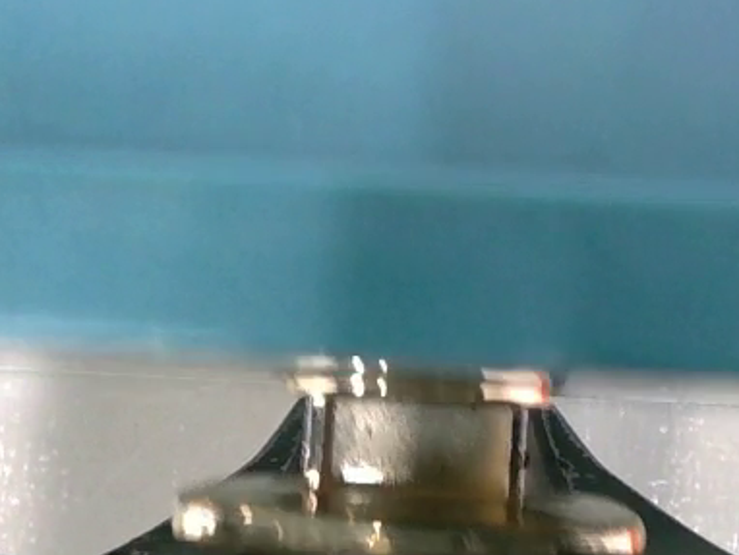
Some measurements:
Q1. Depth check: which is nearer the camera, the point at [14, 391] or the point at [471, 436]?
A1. point at [471, 436]

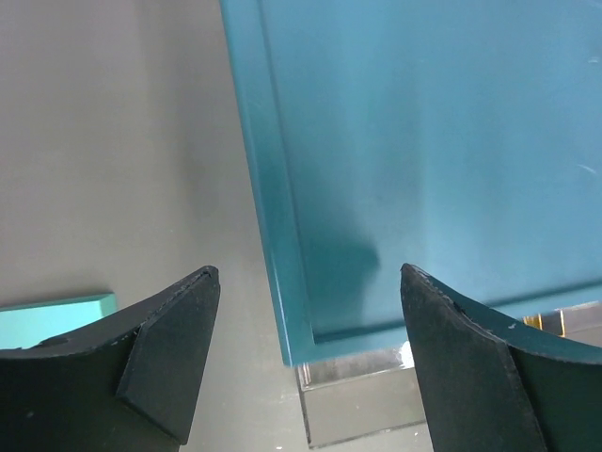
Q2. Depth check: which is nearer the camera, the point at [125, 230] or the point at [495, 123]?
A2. point at [495, 123]

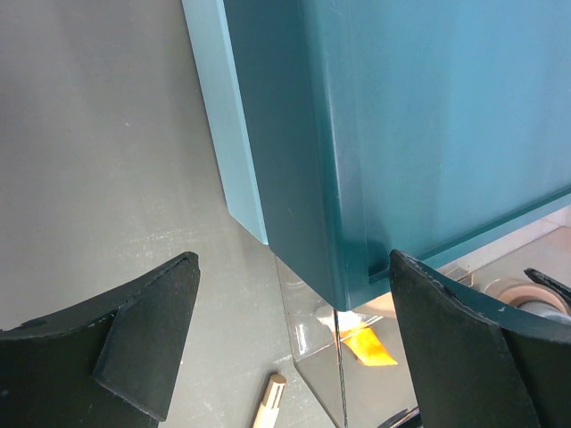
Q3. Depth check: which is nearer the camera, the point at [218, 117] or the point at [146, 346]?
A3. point at [146, 346]

